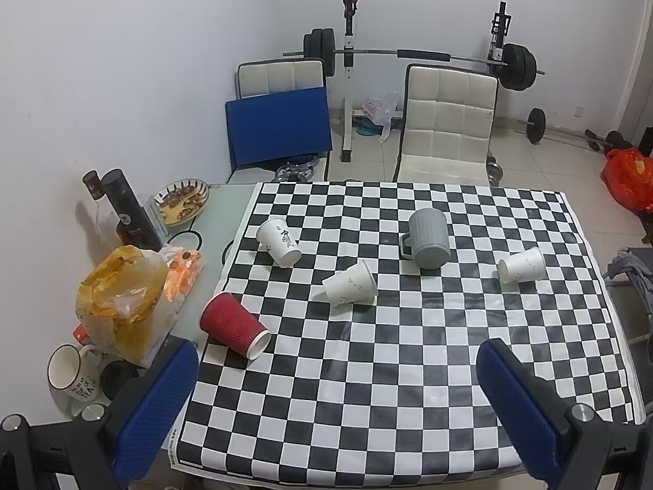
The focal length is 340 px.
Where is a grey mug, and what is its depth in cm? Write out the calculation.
Pixel: (427, 238)
Opposite edges: (421, 208), (429, 270)
Span in the image = sqrt((429 - 421)**2 + (270 - 208)**2) = 63 px
True span ~ 13.3 cm
Depth = focal length * true span / span in the image = 340 * 13.3 / 63 = 71.8 cm
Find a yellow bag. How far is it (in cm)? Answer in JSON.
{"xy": [124, 303], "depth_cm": 41.7}
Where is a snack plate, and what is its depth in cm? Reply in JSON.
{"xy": [182, 201], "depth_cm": 87.2}
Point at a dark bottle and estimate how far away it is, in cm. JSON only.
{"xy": [129, 212], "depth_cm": 60.1}
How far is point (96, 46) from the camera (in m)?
0.53
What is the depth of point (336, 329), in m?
0.62
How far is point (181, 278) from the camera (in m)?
0.65
